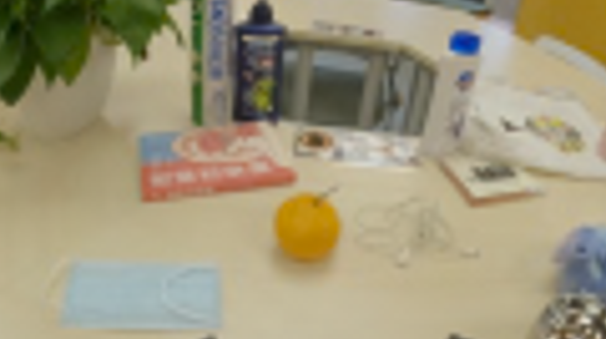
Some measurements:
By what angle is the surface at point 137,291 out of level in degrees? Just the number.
0
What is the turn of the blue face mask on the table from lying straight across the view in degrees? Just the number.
11
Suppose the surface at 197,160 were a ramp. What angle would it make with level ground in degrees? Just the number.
1
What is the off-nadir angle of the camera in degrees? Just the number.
55
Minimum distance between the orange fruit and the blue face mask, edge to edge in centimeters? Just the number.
7.1
